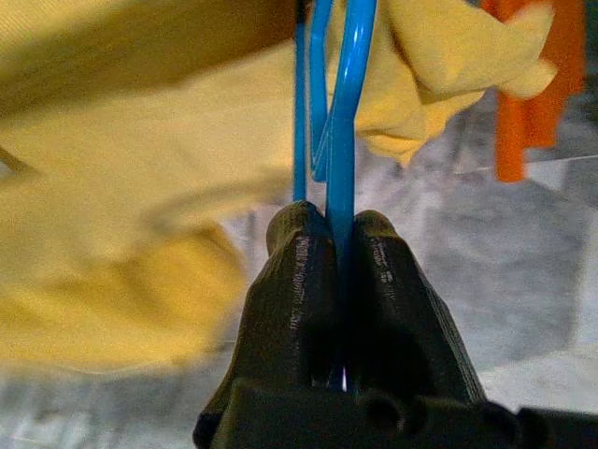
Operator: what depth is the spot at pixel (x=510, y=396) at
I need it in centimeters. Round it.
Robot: 64
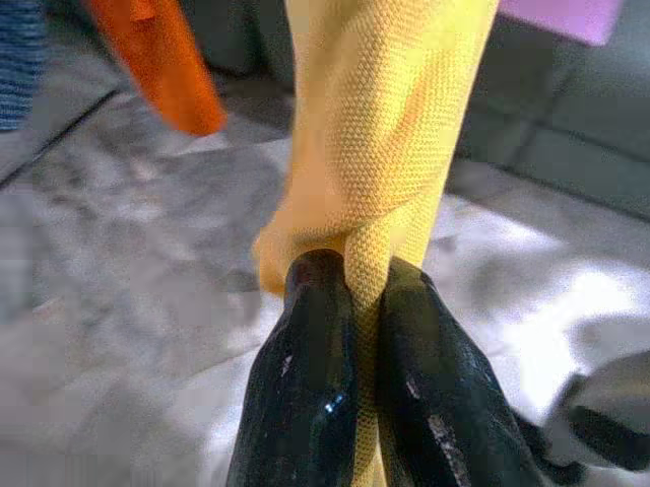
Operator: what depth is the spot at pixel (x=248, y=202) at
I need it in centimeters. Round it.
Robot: 93
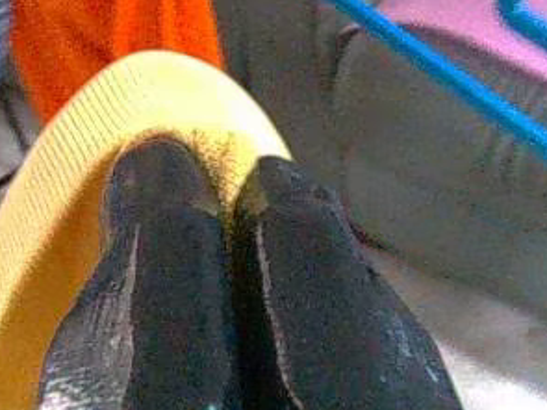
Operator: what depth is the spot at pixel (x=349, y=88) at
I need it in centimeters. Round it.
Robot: 98
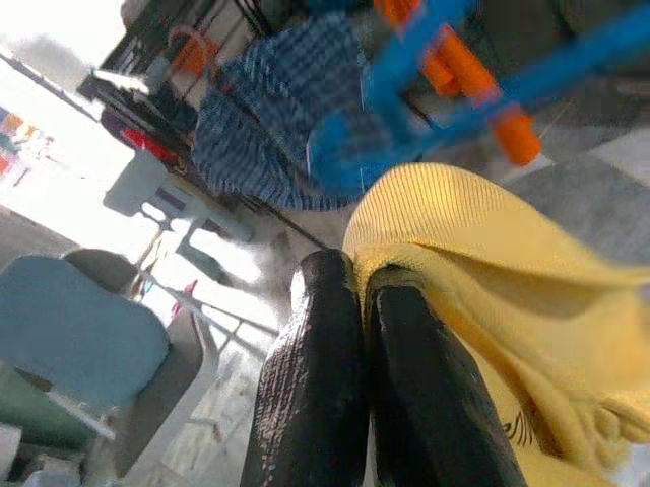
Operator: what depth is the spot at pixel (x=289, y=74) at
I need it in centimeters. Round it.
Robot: 66
